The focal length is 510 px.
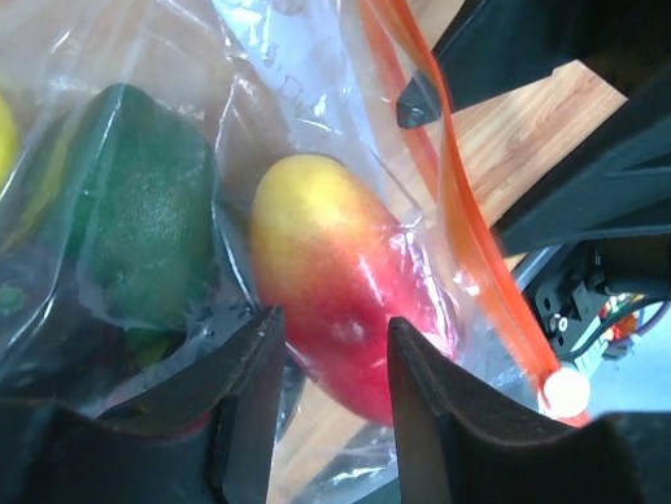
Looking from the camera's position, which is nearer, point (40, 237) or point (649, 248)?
point (40, 237)

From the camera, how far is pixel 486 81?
18.3 centimetres

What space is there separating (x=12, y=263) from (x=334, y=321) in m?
0.108

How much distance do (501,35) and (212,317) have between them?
0.145 m

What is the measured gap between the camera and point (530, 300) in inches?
14.57

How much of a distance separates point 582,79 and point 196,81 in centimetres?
31.8

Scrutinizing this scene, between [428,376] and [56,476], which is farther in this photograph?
[428,376]

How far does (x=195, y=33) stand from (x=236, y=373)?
178mm

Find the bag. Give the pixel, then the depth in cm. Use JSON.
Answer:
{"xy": [278, 47], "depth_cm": 23.9}

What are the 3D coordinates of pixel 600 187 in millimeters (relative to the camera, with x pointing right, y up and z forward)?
(67, 16, 128)

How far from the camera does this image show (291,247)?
0.162 meters

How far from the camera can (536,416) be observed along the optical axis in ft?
0.247

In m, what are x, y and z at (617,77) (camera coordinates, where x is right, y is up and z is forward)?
(0.103, 0.064, 0.183)

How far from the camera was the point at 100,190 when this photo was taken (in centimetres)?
16.9

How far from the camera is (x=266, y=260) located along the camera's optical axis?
16.7 cm

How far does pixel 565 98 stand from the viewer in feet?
1.270

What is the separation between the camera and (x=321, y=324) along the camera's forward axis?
0.162 metres

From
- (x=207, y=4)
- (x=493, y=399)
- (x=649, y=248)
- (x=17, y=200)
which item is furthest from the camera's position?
(x=649, y=248)
